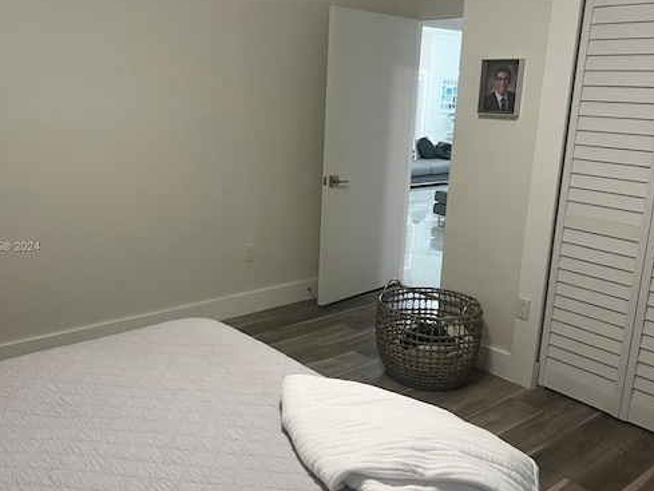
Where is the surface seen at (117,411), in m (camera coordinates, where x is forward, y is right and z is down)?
(1.69, -0.58, 0.46)

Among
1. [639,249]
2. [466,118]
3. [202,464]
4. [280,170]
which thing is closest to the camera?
[202,464]

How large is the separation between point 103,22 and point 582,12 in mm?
2278

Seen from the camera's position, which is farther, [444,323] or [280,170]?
[280,170]

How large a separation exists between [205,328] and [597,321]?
6.12 ft

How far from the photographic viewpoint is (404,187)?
4.69 metres

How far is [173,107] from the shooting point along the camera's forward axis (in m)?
3.47

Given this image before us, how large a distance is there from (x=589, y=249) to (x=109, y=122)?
2.47 metres

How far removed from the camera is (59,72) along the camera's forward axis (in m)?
3.00

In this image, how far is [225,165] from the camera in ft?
12.4

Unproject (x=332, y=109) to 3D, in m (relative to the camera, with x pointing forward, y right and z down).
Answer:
(3.97, 0.03, -0.87)

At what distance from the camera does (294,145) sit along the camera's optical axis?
413 centimetres

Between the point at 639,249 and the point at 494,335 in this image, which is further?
the point at 494,335

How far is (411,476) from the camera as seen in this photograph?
1386 mm

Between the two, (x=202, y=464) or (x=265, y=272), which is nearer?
(x=202, y=464)

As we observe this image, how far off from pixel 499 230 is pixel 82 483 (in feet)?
8.14

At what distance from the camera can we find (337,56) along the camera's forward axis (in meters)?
3.91

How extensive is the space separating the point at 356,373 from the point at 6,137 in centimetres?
211

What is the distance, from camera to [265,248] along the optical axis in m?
4.13

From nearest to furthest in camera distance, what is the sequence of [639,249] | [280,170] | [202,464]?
1. [202,464]
2. [639,249]
3. [280,170]

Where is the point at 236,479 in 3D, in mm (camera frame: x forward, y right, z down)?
(1428, -210, 539)

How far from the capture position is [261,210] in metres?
4.05

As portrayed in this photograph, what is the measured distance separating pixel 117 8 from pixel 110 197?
0.97 metres
